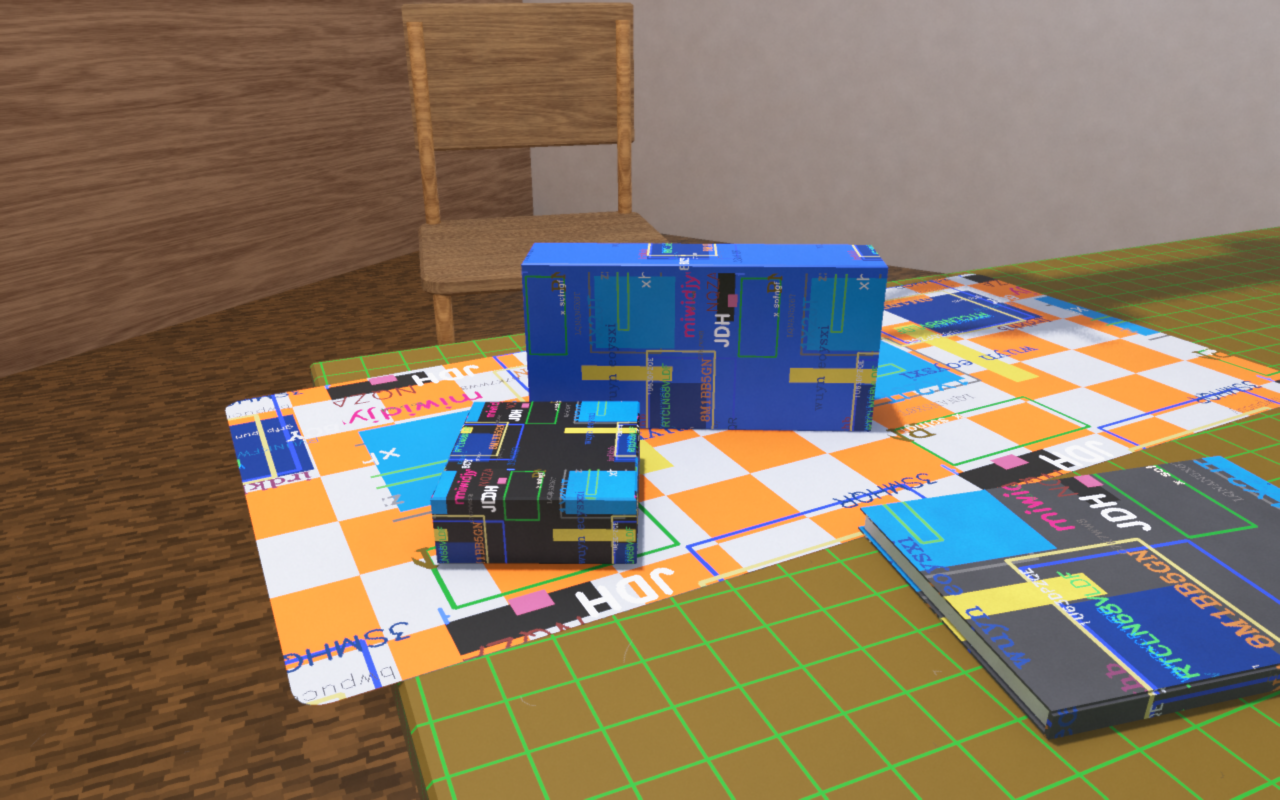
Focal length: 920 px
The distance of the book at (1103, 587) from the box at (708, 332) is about 0.20 metres.
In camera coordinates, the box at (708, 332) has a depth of 0.44 metres.
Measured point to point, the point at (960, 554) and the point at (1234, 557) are 0.10 metres apart.
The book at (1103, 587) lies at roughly 0.32 metres from the camera.
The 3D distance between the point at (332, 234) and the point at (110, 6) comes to 0.92 metres.
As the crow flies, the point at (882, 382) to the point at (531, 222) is 1.36 metres.
